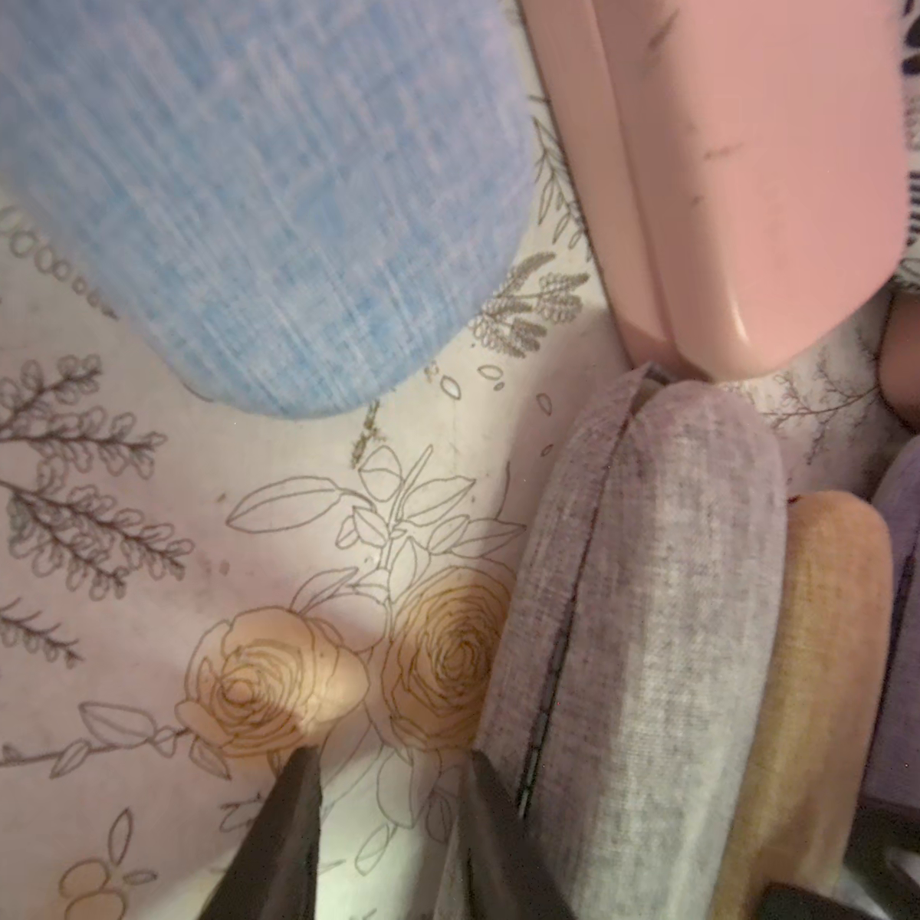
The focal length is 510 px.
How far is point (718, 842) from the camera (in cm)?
10.6
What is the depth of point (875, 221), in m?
0.110
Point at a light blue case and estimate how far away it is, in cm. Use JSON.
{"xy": [274, 161], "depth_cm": 5.2}
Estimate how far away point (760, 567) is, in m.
0.104
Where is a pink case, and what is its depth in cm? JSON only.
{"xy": [728, 110], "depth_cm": 8.7}
